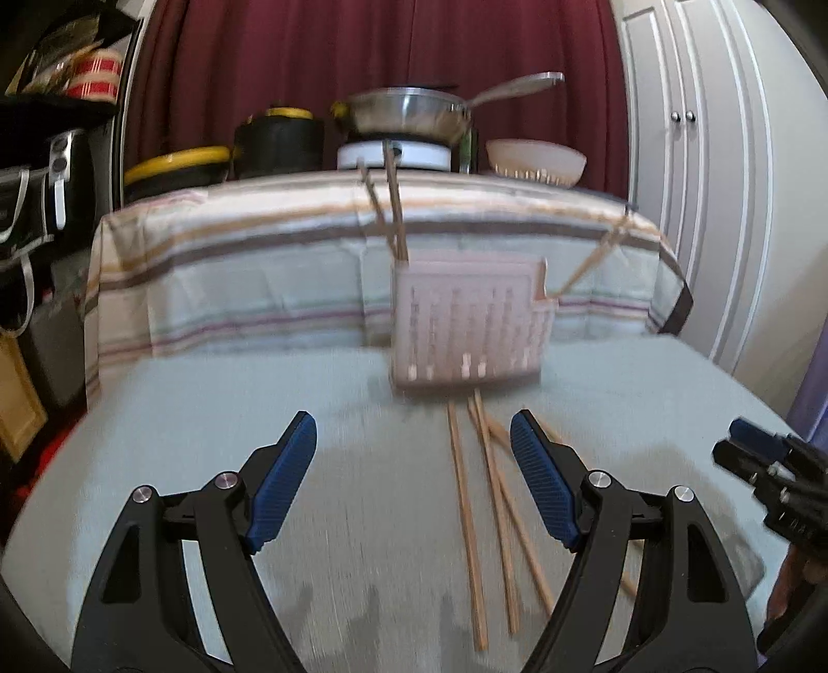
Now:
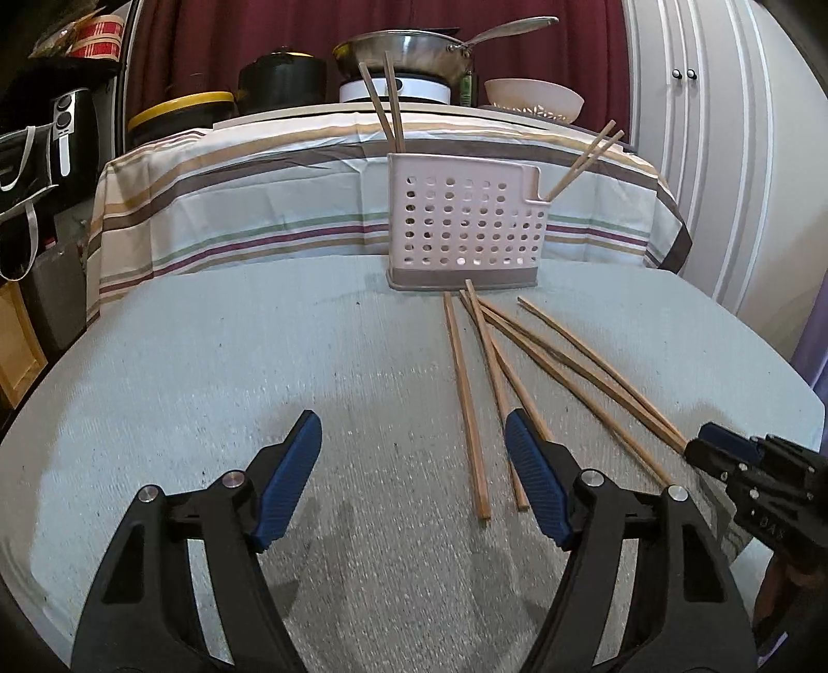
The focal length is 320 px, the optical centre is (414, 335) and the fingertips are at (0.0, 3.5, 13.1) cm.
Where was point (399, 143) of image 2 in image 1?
[402, 248]
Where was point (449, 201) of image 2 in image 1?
[454, 312]
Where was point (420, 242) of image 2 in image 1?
[424, 353]
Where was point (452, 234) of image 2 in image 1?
[456, 345]
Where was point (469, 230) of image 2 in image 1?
[474, 339]
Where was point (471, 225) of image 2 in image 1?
[476, 335]
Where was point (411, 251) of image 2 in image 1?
[414, 364]
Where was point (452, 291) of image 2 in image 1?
[456, 400]
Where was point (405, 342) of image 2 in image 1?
[408, 465]
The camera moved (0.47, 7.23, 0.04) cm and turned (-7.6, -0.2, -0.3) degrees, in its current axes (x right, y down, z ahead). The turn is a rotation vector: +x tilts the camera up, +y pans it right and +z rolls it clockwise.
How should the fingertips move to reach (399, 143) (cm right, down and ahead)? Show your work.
Match in image 1: (402, 248)
Lens distortion: too large to triangulate
Estimated depth: about 26.6 cm
Right of the camera: about -1.4 cm
Down from the camera: about -18.3 cm
From the fingertips = (right, down, depth) - fingertips = (-1.4, -18.3, 26.6) - (0.0, 3.5, 13.1) = (-1.4, -21.8, 13.5) cm
Between the fingers? no
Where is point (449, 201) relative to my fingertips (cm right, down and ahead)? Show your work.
Match in image 1: (454, 312)
Lens distortion: too large to triangulate
Estimated depth: about 29.9 cm
Right of the camera: about 3.5 cm
Down from the camera: about -13.4 cm
From the fingertips = (right, down, depth) - fingertips = (3.5, -13.4, 29.9) - (0.0, 3.5, 13.1) = (3.5, -16.9, 16.8) cm
Between the fingers? no
